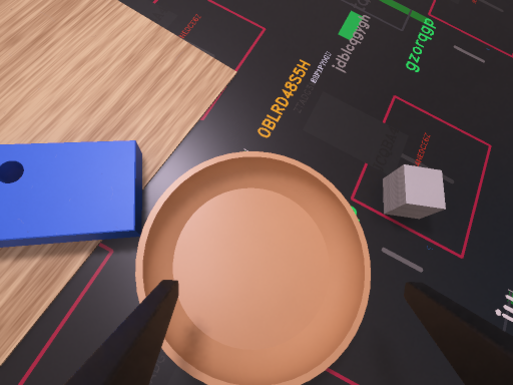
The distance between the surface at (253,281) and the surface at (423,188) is 11.2 centimetres.
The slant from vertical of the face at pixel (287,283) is 90 deg.
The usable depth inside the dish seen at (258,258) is 1.9 centimetres.
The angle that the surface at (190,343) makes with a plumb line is 39 deg.
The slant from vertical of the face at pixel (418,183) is 90 deg.
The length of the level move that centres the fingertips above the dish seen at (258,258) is 1.7 centimetres.
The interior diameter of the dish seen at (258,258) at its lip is 11.1 centimetres.
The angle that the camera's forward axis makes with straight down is 20 deg.
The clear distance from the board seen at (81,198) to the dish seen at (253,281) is 0.7 centimetres.
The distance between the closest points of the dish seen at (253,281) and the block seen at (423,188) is 3.3 centimetres.
